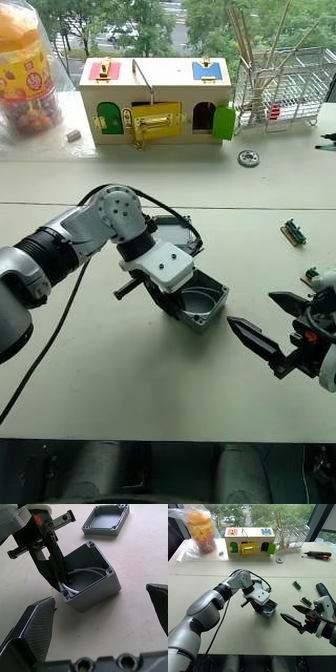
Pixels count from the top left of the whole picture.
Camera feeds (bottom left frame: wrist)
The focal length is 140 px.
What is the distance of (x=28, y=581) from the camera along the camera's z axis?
287 mm

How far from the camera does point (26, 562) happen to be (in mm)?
322

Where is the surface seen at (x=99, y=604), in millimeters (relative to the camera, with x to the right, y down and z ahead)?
(22, 23, 194)

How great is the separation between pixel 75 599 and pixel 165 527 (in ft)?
0.629

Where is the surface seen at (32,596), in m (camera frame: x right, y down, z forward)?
(-0.097, 0.016, 0.263)

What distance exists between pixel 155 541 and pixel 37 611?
21.1cm

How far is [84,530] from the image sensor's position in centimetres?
27.7

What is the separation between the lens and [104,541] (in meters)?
0.250

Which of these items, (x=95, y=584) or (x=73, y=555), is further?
(x=73, y=555)

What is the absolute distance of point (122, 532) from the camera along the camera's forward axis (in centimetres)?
24.6

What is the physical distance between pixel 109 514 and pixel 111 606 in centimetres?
21.0

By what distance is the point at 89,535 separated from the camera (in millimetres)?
277

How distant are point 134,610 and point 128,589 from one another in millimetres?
33

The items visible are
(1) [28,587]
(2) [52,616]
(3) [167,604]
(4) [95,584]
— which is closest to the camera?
(3) [167,604]

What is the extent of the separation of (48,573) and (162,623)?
0.154 m

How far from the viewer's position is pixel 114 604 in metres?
0.185

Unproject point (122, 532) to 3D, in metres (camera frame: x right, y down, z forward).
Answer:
(0.071, -0.101, 0.245)

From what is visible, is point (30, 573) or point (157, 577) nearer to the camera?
point (157, 577)

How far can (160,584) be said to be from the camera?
0.091 m

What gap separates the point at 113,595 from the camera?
19.3 centimetres

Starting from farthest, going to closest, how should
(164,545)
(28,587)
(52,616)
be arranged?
(28,587) → (164,545) → (52,616)

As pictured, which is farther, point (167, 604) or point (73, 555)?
point (73, 555)

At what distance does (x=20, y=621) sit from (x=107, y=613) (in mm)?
129
